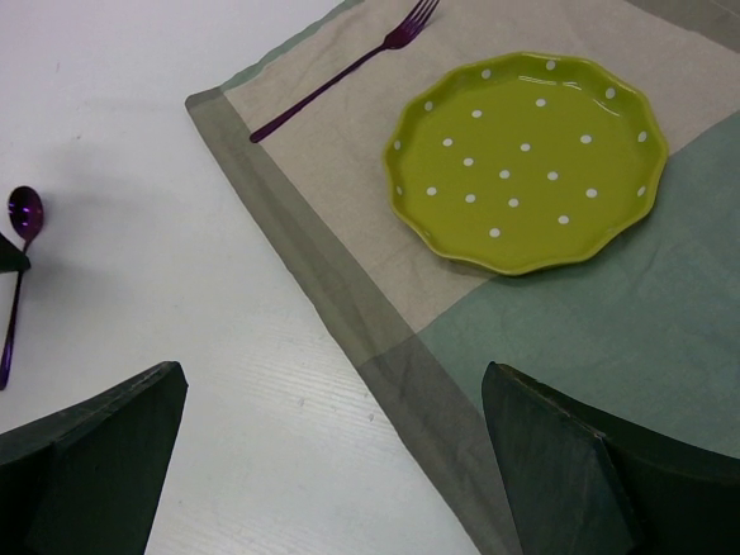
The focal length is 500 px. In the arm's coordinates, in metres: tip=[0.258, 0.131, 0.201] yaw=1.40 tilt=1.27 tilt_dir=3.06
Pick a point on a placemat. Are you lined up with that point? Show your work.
Placemat: at (631, 330)
Where the gripper would land if it went straight down: (414, 448)
Gap right in the image ≈ 0.142 m
Gap up in the image ≈ 0.067 m
Image right, in the arm's axes = (cos(yaw), sin(yaw)) = (cos(1.40), sin(1.40)) = (0.170, 0.985)
Image up, in the arm's axes = (-sin(yaw), cos(yaw)) = (-0.985, 0.170)
Move = gap right * image right + gap up * image up = 0.142 * (0.170, 0.985) + 0.067 * (-0.985, 0.170) = (-0.042, 0.151) m
Target = tip + move = (0.258, 0.131) + (-0.042, 0.151) = (0.216, 0.282) m
Length of the move = sqrt((-0.042)^2 + 0.151^2) = 0.157 m
Lined up (within 0.02 m)? 0.157 >= 0.02, so no
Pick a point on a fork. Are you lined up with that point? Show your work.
Fork: at (412, 25)
Where the gripper would land if it went straight down: (414, 448)
Gap right in the image ≈ 0.023 m
Gap up in the image ≈ 0.378 m
Image right, in the arm's axes = (cos(yaw), sin(yaw)) = (cos(1.40), sin(1.40)) = (0.170, 0.985)
Image up, in the arm's axes = (-sin(yaw), cos(yaw)) = (-0.985, 0.170)
Move = gap right * image right + gap up * image up = 0.023 * (0.170, 0.985) + 0.378 * (-0.985, 0.170) = (-0.368, 0.087) m
Target = tip + move = (0.258, 0.131) + (-0.368, 0.087) = (-0.110, 0.218) m
Length of the move = sqrt((-0.368)^2 + 0.087^2) = 0.378 m
Lined up (within 0.02 m)? 0.378 >= 0.02, so no
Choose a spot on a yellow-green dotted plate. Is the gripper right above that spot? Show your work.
Yellow-green dotted plate: at (530, 157)
Where the gripper would land if it went straight down: (414, 448)
Gap right in the image ≈ 0.101 m
Gap up in the image ≈ 0.208 m
Image right, in the arm's axes = (cos(yaw), sin(yaw)) = (cos(1.40), sin(1.40)) = (0.170, 0.985)
Image up, in the arm's axes = (-sin(yaw), cos(yaw)) = (-0.985, 0.170)
Move = gap right * image right + gap up * image up = 0.101 * (0.170, 0.985) + 0.208 * (-0.985, 0.170) = (-0.188, 0.135) m
Target = tip + move = (0.258, 0.131) + (-0.188, 0.135) = (0.070, 0.266) m
Length of the move = sqrt((-0.188)^2 + 0.135^2) = 0.231 m
Lined up (within 0.02 m)? 0.231 >= 0.02, so no
